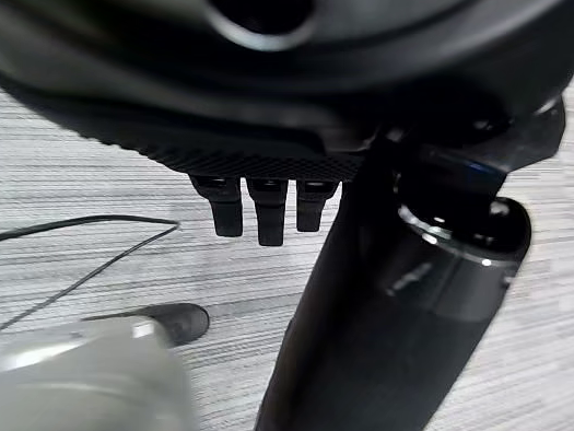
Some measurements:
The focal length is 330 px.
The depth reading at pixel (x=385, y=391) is 3.0 in.
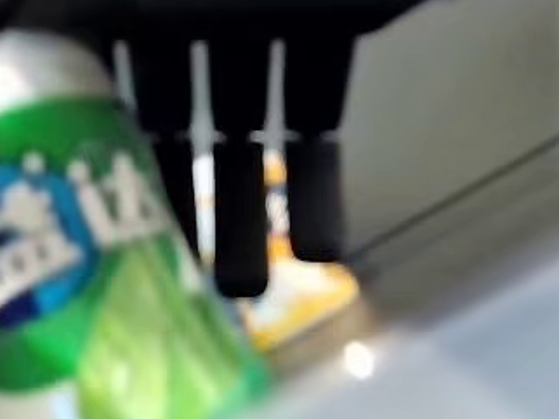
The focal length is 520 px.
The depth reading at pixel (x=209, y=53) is 3.4 in.
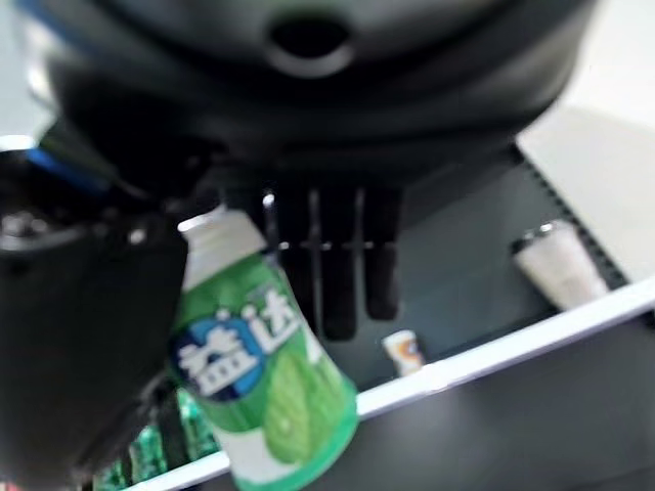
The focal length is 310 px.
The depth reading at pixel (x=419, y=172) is 2.8 in.
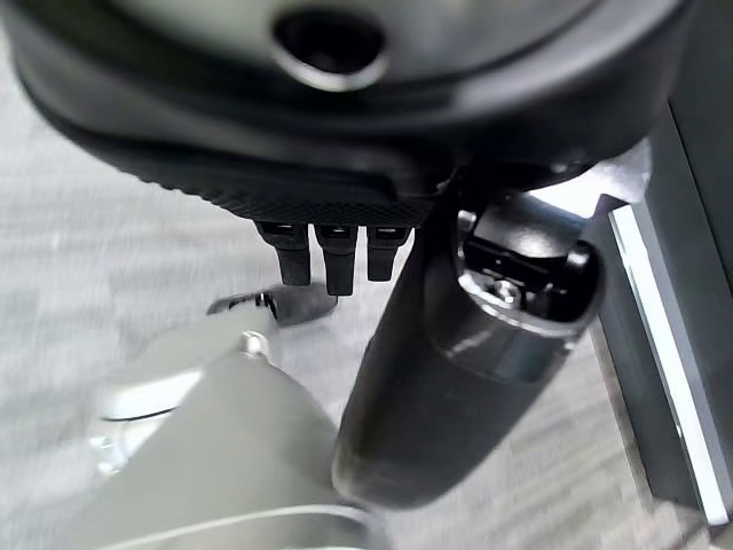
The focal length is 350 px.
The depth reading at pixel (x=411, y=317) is 3.2 in.
